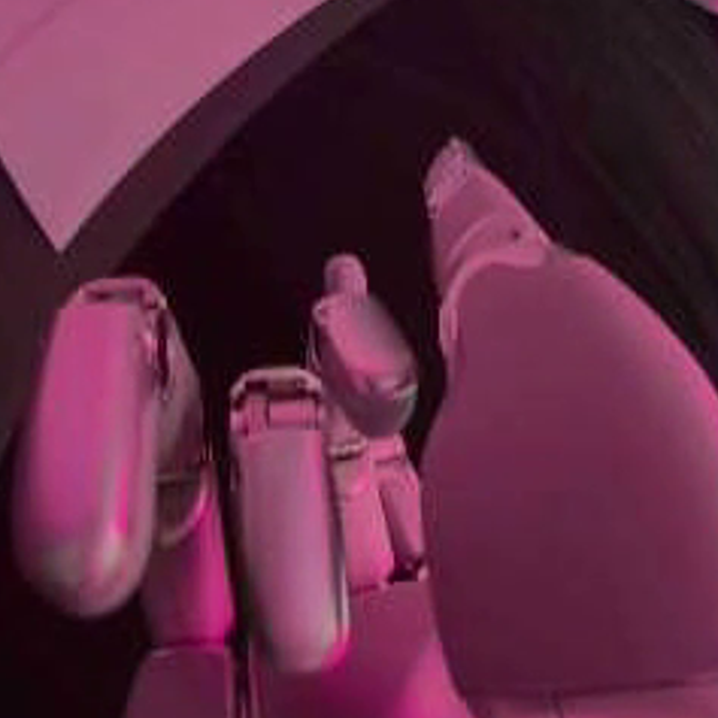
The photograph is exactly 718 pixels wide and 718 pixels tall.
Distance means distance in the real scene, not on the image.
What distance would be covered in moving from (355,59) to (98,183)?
308mm

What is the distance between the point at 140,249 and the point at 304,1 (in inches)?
7.38

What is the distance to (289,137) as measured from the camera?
1.168 ft

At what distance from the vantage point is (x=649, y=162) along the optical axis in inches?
33.90

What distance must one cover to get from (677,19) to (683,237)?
1281 mm

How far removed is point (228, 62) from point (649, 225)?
3.179ft

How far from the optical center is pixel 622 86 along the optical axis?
0.91 metres

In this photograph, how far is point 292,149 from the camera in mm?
357

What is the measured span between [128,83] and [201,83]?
64mm

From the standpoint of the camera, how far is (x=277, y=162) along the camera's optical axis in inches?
13.71

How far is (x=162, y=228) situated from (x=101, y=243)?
0.06m

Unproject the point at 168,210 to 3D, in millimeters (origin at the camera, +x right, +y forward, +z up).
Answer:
(-149, 293, 87)

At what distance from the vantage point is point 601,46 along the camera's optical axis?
926 millimetres

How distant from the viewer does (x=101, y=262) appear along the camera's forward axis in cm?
25.0

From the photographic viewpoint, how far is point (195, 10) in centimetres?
18.4

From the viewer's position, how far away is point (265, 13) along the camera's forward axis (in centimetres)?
23.7

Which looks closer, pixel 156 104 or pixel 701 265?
pixel 156 104

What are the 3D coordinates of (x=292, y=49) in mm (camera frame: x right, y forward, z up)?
(-69, 326, 217)

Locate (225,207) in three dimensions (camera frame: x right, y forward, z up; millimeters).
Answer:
(-112, 322, 97)
